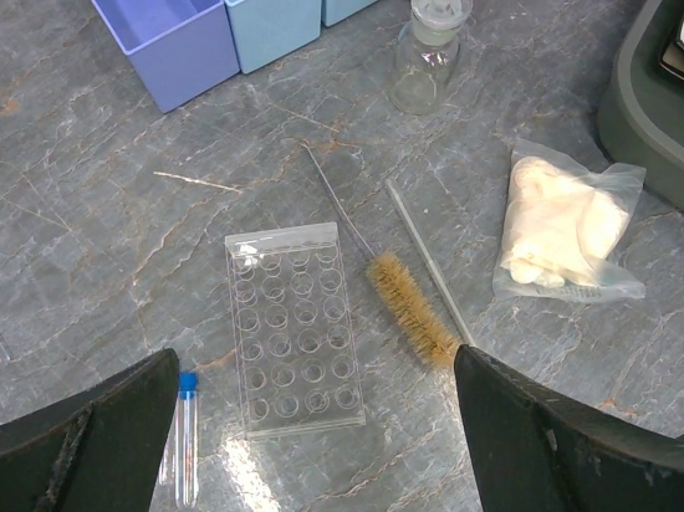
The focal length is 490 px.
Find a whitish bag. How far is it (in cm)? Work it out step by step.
Position in the image: (567, 216)
Endpoints: (567, 300), (577, 165)
Apparent size = √((577 − 567)² + (300 − 165)²) = 135 px
Physical size ≈ 9.8 cm
Depth = focal length × physical size / apparent size = 490 × 9.8 / 135 = 35.6 cm
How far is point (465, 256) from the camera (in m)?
0.355
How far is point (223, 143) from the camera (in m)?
0.375
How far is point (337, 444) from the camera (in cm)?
32.6
